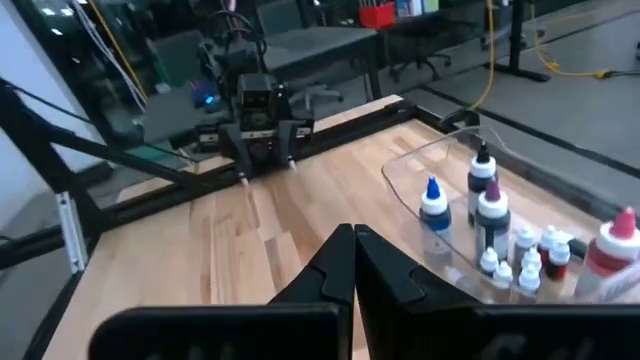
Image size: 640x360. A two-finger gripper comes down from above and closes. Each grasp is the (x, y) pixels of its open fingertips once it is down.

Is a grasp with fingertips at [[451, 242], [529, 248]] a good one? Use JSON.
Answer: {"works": false, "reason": "misses"}

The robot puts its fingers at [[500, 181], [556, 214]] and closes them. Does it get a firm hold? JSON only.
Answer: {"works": false, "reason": "misses"}

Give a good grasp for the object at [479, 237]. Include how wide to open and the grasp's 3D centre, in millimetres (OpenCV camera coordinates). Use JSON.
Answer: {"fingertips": [[466, 227], [516, 196]], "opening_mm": 74, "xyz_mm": [177, 32, 343]}

